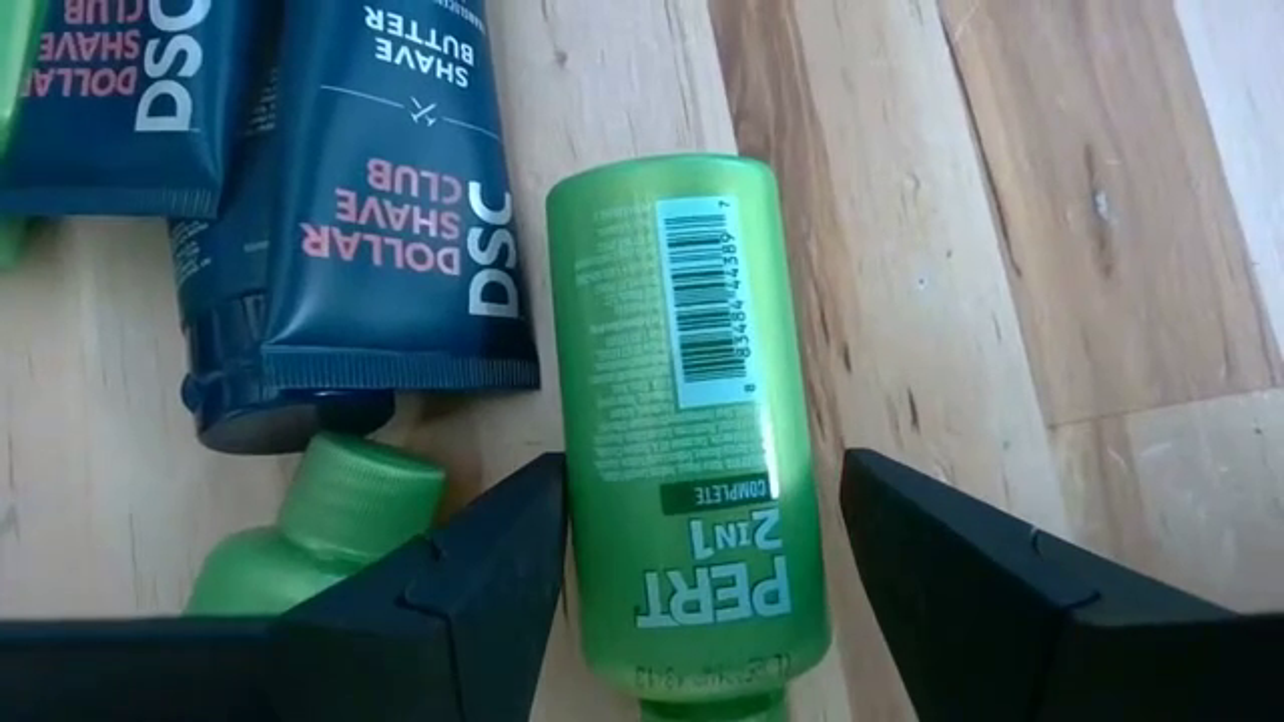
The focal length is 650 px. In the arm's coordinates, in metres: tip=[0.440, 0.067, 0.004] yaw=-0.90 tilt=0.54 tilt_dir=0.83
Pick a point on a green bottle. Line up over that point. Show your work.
Green bottle: pixel (685, 402)
Going straight down, the gripper lands at: (717, 472)
Offset right in the image ≈ -0.004 m
Offset up in the image ≈ 0.010 m
Image right, in the arm's axes = (cos(yaw), sin(yaw)) = (cos(-0.90), sin(-0.90)) = (0.622, -0.783)
Image up, in the arm's axes = (-sin(yaw), cos(yaw)) = (0.783, 0.622)
Move = offset right × image right + offset up × image up = -0.004 × (0.622, -0.783) + 0.010 × (0.783, 0.622) = (0.005, 0.009) m
Goal = tip + move = (0.440, 0.067) + (0.005, 0.009) = (0.445, 0.076) m
Distance to move = √(0.005² + 0.009²) = 0.010 m
Lined up to begin with (within 0.02 m)? 0.010 < 0.02, so yes
